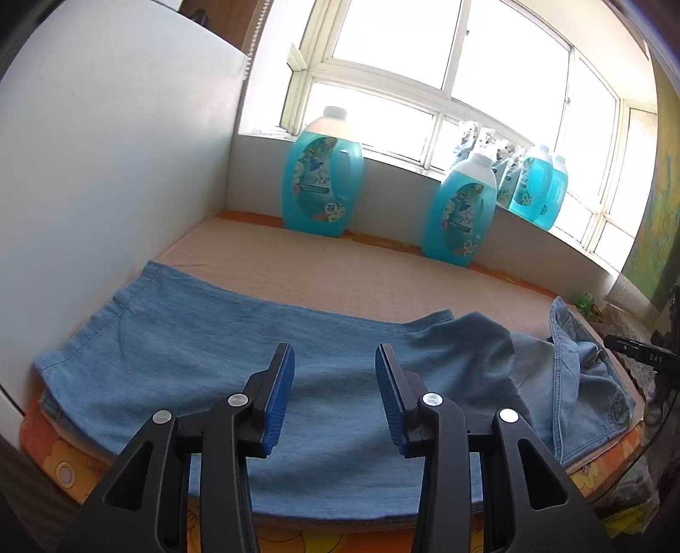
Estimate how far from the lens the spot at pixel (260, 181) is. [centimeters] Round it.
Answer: 57 centimeters
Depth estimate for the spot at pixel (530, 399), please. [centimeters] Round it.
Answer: 24 centimeters
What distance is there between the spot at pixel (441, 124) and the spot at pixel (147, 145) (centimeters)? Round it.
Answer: 129 centimeters
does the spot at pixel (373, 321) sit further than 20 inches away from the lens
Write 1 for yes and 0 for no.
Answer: 0
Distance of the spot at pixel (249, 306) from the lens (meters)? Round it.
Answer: 0.30 meters
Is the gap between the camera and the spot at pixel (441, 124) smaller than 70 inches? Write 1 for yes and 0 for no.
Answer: 1
